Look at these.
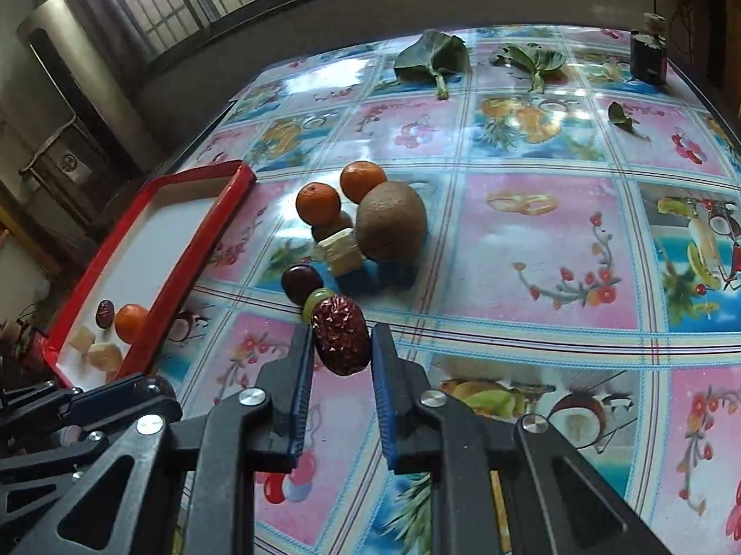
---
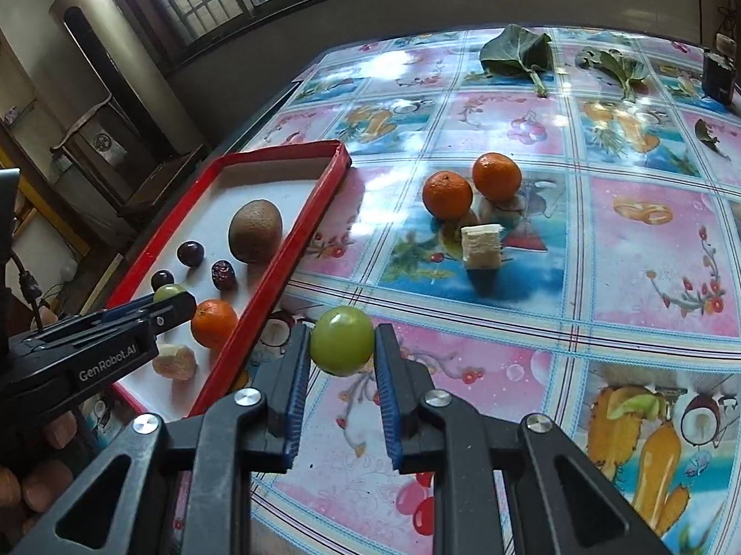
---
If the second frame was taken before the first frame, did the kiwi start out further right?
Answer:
No.
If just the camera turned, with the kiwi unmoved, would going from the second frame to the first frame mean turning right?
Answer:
No.
